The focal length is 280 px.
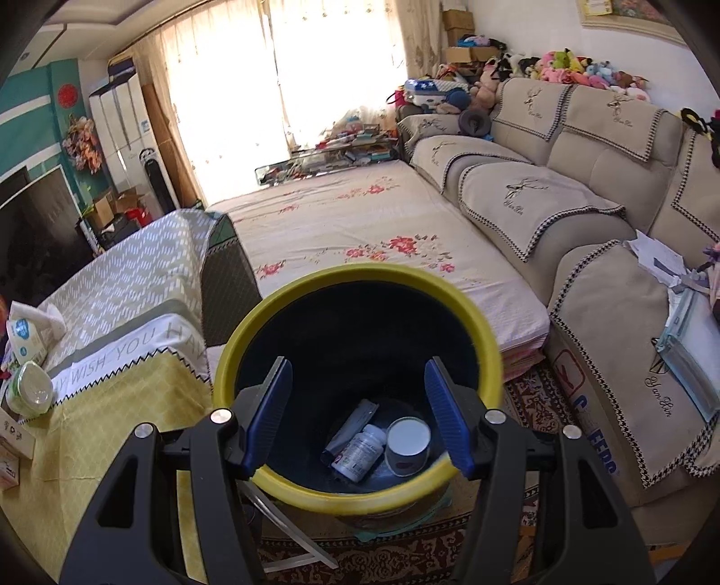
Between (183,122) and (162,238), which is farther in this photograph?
(183,122)

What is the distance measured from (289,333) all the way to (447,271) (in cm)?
81.8

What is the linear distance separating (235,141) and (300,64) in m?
0.960

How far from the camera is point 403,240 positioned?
1.186 metres

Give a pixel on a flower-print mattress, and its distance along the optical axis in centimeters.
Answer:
(360, 225), 135.0 centimeters

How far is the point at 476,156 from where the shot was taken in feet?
3.902

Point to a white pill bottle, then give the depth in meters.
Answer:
[360, 452], 0.331 meters

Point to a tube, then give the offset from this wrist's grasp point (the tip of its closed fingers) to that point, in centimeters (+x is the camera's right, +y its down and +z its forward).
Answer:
(351, 425), offset (-1.1, 15.5, 24.6)

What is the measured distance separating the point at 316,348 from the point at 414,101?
2.146 metres

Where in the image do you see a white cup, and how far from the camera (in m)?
(408, 444), 0.292 m

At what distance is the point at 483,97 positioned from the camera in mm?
1521

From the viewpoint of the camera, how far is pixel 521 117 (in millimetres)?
1223

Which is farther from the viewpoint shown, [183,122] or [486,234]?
[183,122]

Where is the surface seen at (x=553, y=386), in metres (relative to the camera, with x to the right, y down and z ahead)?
(0.677, 0.320, 0.745)

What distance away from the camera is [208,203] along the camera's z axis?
2.452m

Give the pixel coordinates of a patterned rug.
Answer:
(405,553)

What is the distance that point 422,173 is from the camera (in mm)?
1726

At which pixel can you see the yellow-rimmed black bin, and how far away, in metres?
[360,279], 0.285 metres

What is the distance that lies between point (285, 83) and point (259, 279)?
2.000 meters

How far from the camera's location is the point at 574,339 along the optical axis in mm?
570

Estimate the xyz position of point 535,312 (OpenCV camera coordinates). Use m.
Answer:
(0.569, 0.058, 0.756)

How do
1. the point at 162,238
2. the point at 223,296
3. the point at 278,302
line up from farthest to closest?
the point at 223,296 → the point at 162,238 → the point at 278,302

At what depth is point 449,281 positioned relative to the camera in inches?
37.07
